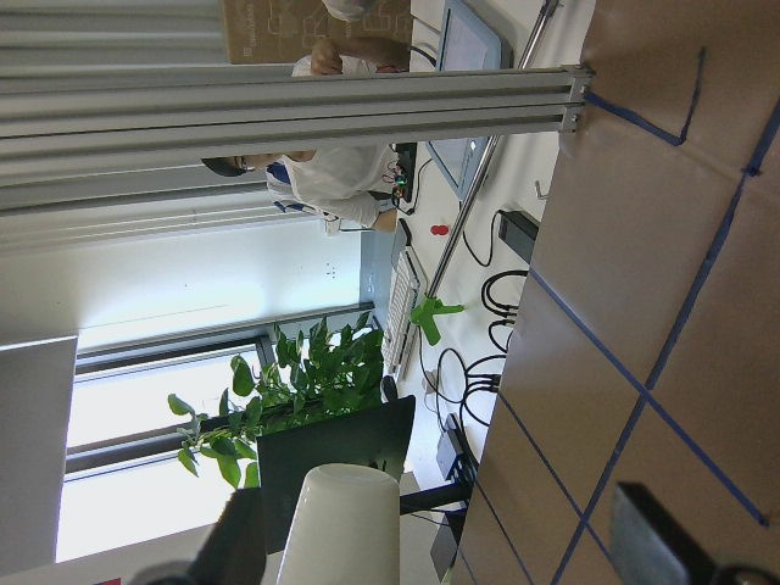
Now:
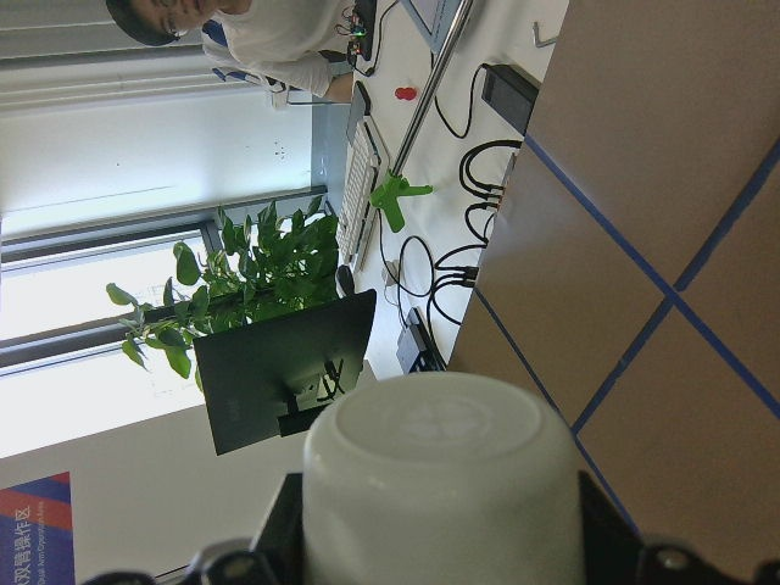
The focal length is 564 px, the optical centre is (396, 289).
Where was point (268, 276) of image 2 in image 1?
[317, 387]
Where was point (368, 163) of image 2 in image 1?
[409, 286]
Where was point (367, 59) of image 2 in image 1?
[408, 201]
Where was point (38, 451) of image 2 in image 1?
[92, 557]
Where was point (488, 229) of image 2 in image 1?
[508, 342]
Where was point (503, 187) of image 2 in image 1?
[519, 307]
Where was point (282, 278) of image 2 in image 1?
[330, 389]
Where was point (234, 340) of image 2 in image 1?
[290, 439]
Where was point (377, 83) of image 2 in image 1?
[416, 220]
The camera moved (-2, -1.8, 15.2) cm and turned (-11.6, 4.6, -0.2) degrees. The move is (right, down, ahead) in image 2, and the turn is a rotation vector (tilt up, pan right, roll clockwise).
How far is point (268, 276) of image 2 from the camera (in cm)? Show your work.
Match in image 1: (317, 387)
Lens distortion: small
With the camera's turn undone = (317, 387) rotated by (11.6, -4.6, 0.2) degrees = (271, 272)
Parallax in y = 272 - 276 = -4 px, too small to triangulate
Depth ~ 297.0 cm
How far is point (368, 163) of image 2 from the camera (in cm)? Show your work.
Match in image 1: (409, 286)
Lens distortion: small
With the camera's turn undone = (409, 286) rotated by (11.6, -4.6, 0.2) degrees = (364, 170)
Parallax in y = 170 - 163 = 7 px, too small to triangulate
Depth ~ 118.8 cm
